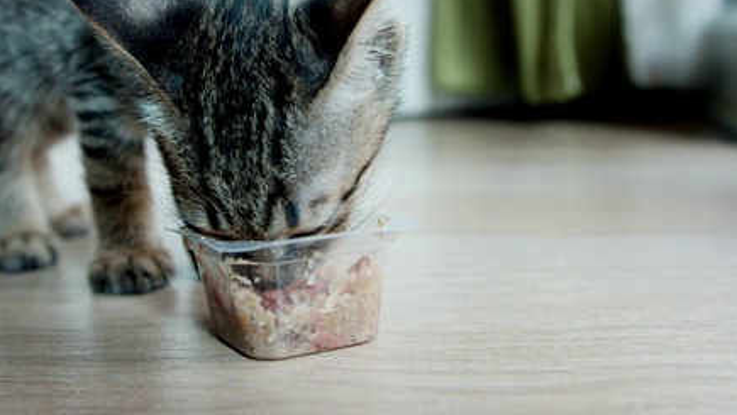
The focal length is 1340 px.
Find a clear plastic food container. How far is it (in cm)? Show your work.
Pixel: (295, 288)
Endpoints: (205, 298), (383, 276)
Size in pixels = √((383 - 205)² + (298 - 276)²) = 179 px
Actual size ≈ 5.8 cm
Distance from the camera = focal length × actual size / size in pixels = 1340 × 5.8 / 179 = 43.4 cm
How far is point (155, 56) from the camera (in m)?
0.45
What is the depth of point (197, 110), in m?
0.44
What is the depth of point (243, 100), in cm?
42.9
